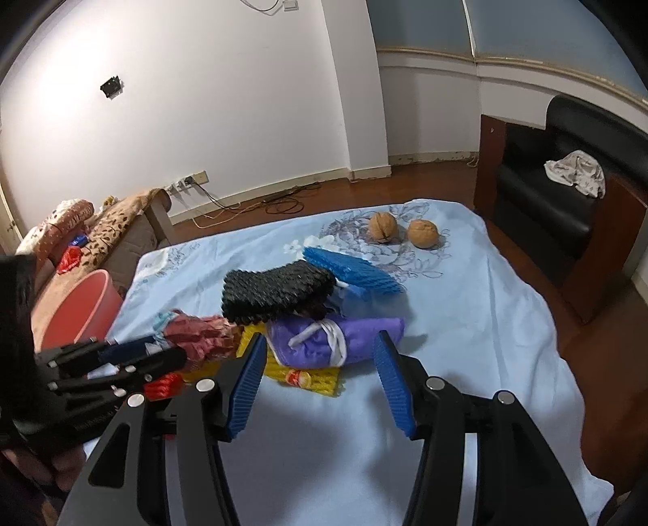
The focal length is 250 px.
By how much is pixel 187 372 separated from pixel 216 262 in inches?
7.22

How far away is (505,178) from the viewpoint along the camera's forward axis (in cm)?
81.0

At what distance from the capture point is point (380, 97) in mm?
1256

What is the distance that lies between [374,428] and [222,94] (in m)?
1.770

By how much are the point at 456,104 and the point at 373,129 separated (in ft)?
2.868

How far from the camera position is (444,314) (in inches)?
8.08

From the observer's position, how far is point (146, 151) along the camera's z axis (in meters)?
1.291

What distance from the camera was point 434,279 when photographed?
0.238m

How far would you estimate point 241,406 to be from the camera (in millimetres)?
76

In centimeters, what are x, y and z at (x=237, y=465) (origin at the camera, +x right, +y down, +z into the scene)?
(-6.3, 14.2, 13.8)

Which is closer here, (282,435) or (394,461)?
(394,461)

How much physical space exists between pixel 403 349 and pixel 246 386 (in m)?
0.144

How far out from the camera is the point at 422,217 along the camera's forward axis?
30.1 centimetres

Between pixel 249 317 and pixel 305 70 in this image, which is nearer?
pixel 249 317

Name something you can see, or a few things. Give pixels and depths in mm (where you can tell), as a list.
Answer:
- blue net (348, 271)
- purple bag (336, 338): 166 mm

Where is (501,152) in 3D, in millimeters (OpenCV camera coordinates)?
(799, -546, 801)

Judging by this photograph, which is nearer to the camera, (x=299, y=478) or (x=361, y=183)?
(x=299, y=478)

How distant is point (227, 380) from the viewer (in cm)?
8.0
